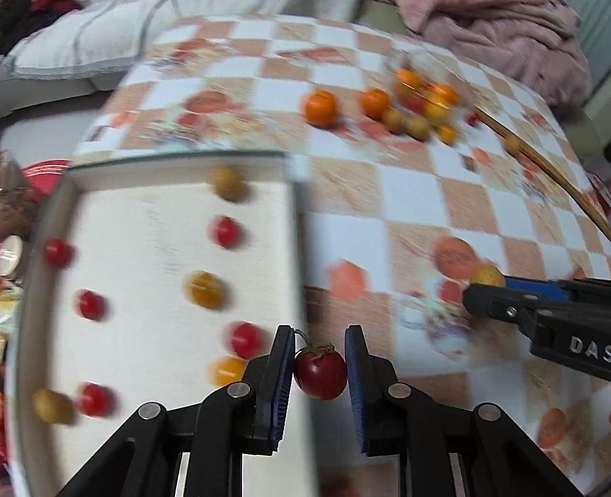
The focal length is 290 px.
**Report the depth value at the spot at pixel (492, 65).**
51.5 cm

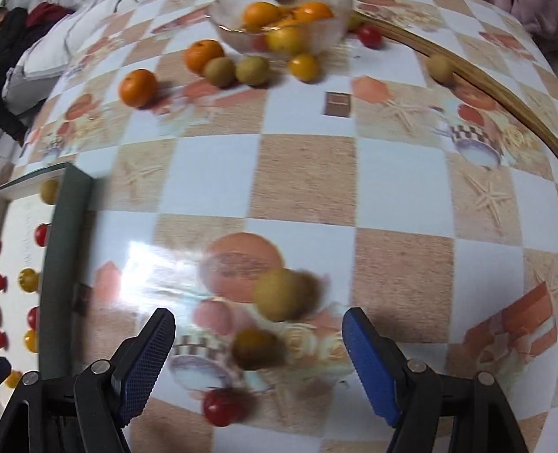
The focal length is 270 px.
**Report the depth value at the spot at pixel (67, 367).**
14.4 cm

